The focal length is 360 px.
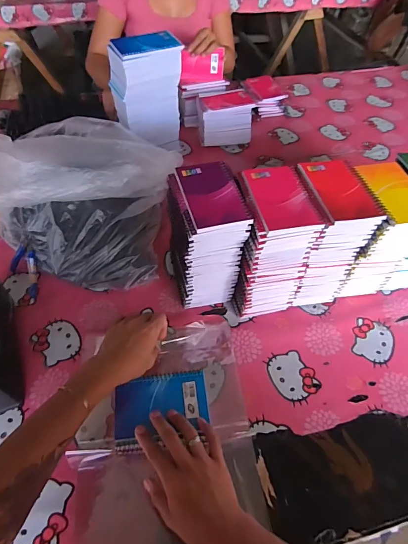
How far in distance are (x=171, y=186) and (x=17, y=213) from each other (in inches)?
11.91

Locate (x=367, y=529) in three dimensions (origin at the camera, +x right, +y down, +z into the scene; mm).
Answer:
(218, 343, 504)

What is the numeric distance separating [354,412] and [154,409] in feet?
1.056

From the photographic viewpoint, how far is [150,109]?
823 mm

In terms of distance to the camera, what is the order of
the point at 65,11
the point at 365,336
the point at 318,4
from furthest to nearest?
1. the point at 318,4
2. the point at 65,11
3. the point at 365,336

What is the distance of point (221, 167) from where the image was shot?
558 millimetres

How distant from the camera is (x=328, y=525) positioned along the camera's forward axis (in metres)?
0.506

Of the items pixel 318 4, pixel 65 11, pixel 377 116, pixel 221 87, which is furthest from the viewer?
pixel 318 4

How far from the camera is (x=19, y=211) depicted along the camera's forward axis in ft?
2.077

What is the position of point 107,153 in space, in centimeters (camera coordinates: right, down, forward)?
(-16.5, -20.3, 59.6)

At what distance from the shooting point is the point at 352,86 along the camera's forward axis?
1271 millimetres

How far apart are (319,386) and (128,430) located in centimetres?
32.0

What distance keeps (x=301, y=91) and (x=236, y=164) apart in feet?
1.640

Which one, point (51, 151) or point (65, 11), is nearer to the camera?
point (51, 151)

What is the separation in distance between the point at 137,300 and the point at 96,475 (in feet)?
0.957

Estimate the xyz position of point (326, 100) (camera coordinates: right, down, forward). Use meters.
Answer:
(0.426, -0.597, 1.226)

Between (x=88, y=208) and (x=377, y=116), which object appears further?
(x=377, y=116)

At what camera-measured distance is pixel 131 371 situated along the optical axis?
493 millimetres

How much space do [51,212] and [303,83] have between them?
3.550 feet

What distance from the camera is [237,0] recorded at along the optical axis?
1.891m

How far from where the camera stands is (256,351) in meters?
0.644

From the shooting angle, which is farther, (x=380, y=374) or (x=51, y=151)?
(x=380, y=374)

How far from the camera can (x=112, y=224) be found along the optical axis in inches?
25.35
